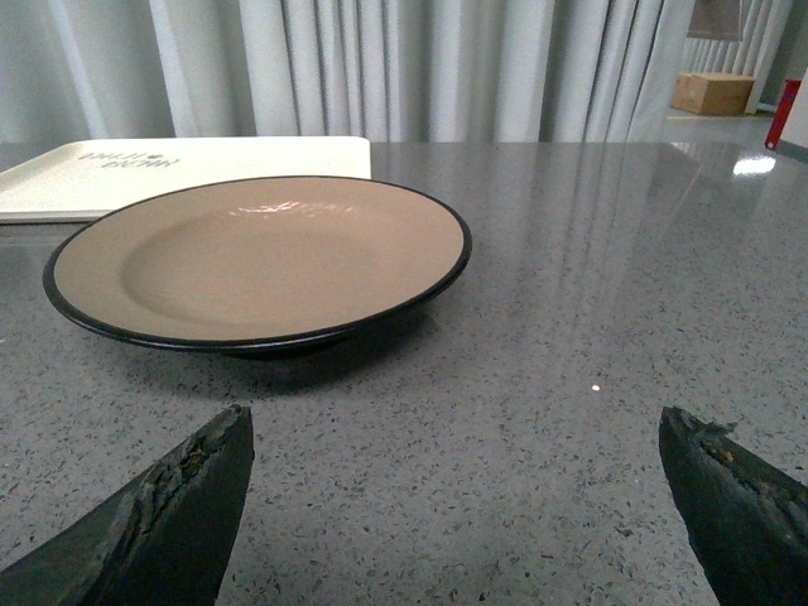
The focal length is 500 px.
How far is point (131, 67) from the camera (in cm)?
66.1
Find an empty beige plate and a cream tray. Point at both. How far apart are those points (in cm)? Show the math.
Empty beige plate: at (251, 259), depth ~ 33.0 cm
Cream tray: at (177, 171), depth ~ 56.7 cm
Difference in the image plane ~ 20.0 cm
Depth difference = 56.7 - 33.0 = 23.7 cm
Straight-line distance = sqrt(difference in the image plane**2 + depth difference**2) = sqrt(20.0**2 + 23.7**2) = 31.0 cm
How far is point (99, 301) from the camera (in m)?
0.235
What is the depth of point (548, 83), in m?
0.692
